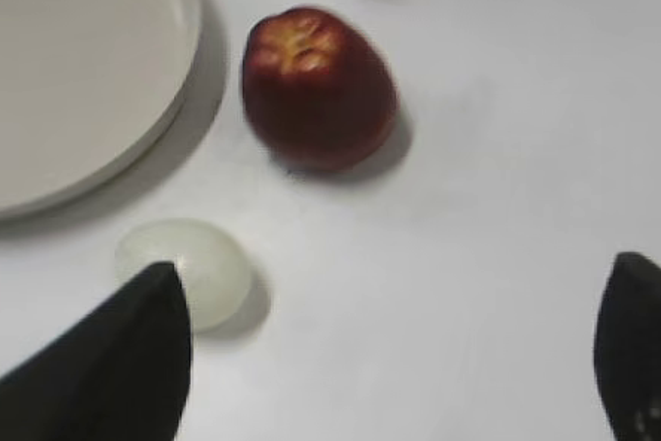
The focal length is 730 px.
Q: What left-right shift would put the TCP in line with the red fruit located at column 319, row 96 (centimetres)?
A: 2.6 centimetres left, roughly.
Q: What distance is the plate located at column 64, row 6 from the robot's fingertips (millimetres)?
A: Something like 288 millimetres.
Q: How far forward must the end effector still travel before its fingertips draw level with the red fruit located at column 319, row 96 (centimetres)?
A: About 16.3 centimetres.
